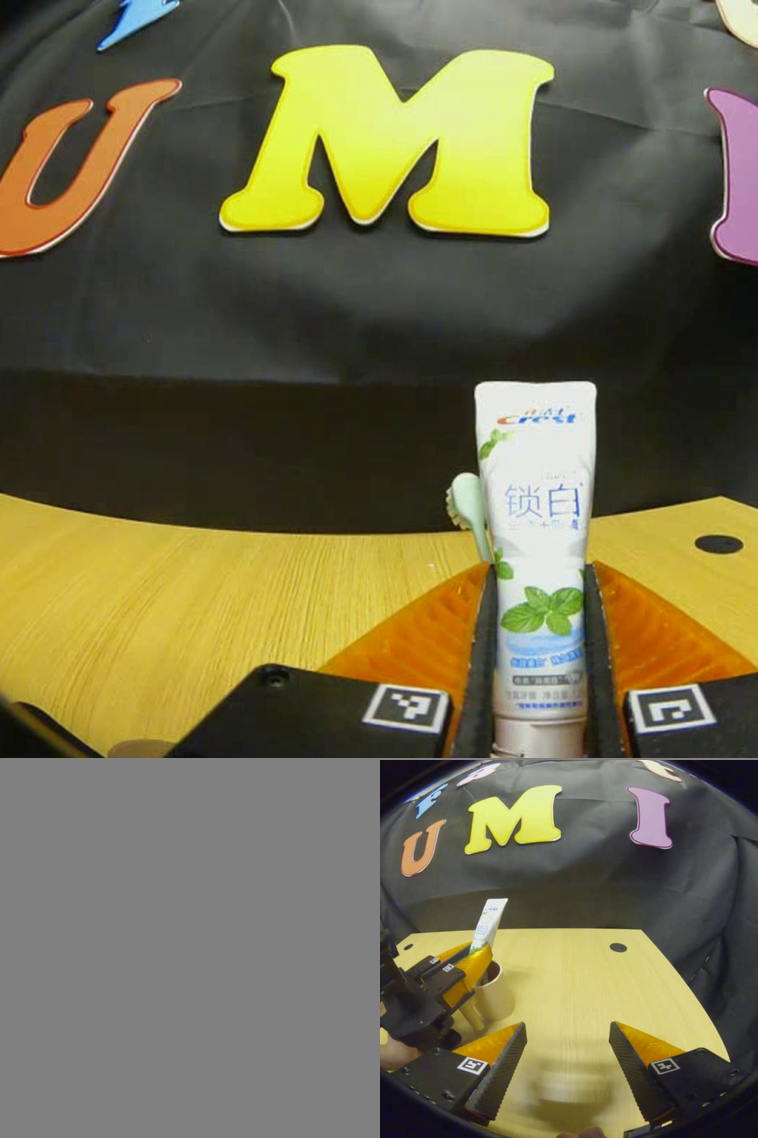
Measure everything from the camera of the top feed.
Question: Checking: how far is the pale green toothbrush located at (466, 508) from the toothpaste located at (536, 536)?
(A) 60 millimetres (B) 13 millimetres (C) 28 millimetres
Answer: (C) 28 millimetres

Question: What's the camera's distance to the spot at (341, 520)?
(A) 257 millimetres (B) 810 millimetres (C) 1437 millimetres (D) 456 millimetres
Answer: (D) 456 millimetres

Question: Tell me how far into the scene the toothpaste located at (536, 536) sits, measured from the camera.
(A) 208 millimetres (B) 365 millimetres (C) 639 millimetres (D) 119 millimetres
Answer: (D) 119 millimetres

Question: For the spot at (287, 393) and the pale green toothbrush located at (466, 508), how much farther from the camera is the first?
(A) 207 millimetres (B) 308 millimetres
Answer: (B) 308 millimetres

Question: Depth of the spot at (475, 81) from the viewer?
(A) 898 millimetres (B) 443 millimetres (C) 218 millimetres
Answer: (B) 443 millimetres

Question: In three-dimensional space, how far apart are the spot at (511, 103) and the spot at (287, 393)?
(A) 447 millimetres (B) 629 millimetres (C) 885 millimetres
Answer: (A) 447 millimetres

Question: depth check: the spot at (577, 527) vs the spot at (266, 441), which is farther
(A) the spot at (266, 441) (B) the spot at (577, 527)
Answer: (A) the spot at (266, 441)

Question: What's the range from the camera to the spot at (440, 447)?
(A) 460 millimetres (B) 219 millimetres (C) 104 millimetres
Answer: (A) 460 millimetres

